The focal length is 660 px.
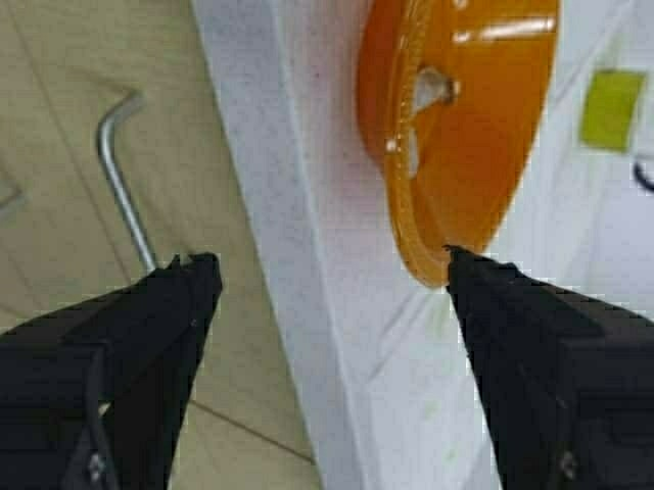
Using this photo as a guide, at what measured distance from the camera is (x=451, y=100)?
326 millimetres

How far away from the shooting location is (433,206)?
318 millimetres

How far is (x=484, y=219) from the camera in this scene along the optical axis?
32.9cm
